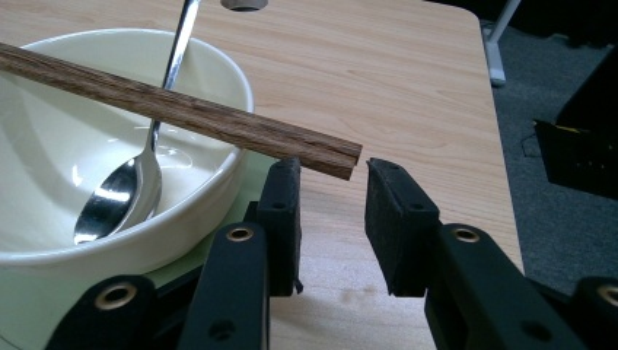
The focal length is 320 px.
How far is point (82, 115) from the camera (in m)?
0.163
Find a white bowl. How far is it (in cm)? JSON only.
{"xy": [69, 136], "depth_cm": 16.0}
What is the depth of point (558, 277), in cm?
85.4
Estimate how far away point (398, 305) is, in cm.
15.2
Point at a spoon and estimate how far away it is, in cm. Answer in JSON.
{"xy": [123, 200], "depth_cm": 13.8}
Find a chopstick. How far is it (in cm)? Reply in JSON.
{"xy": [260, 134], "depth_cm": 10.4}
